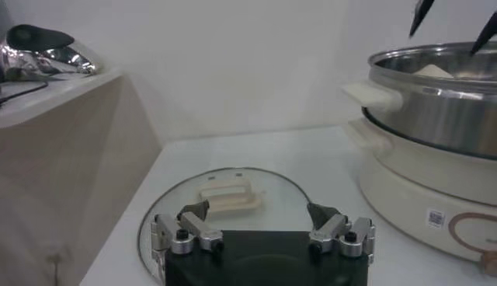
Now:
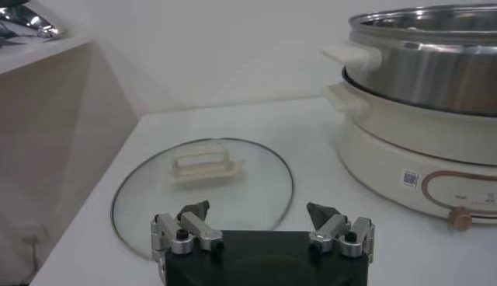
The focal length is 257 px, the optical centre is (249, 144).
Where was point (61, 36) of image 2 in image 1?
[98, 71]
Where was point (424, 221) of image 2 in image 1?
[452, 263]
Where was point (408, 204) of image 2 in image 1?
[434, 244]
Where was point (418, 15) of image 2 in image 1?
[438, 52]
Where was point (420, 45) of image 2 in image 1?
[439, 91]
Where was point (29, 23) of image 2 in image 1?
[71, 61]
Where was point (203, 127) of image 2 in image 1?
[225, 156]
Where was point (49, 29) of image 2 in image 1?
[87, 65]
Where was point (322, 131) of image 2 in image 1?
[342, 162]
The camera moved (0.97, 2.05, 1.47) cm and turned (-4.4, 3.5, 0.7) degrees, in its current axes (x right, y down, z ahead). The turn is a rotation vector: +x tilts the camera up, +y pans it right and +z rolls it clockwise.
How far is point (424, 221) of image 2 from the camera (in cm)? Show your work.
In image 1: (452, 263)
Lens distortion: small
Corrected for the turn = (452, 263) rotated by (4.4, -3.5, -0.7) degrees = (423, 233)
Disparity in y = 233 - 221 = 12 px
Pixels from centre = 233 - 144 = 89 px
Depth = (focal length * move down - pixels from centre * move ahead) / disparity = (257 * 2.05 - 89 * 1.47) / 12 = (526.85 - 130.83) / 12 = 396.02 / 12 = 33.0 cm
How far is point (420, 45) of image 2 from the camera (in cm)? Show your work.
In image 1: (439, 91)
Lens distortion: small
Corrected for the turn = (439, 91) rotated by (4.4, -3.5, -0.7) degrees = (418, 71)
Disparity in y = 71 - 45 = 26 px
Pixels from centre = 71 - 144 = -73 px
Depth = (focal length * move down - pixels from centre * move ahead) / disparity = (257 * 2.05 - (-73) * 1.47) / 26 = (526.85 - (-107.31)) / 26 = 634.16 / 26 = 24.4 cm
